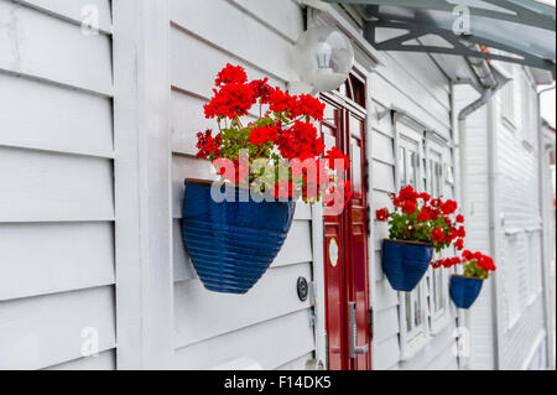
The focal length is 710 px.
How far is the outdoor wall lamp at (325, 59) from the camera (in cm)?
277.1
